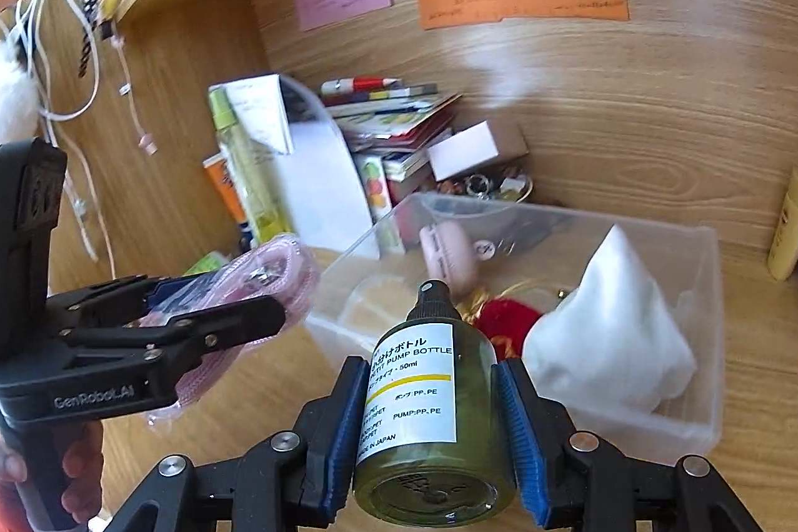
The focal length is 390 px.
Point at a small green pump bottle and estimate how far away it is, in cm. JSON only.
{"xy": [435, 463], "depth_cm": 7.4}
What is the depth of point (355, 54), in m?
0.400
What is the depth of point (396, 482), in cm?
8.1
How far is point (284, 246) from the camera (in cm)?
18.2
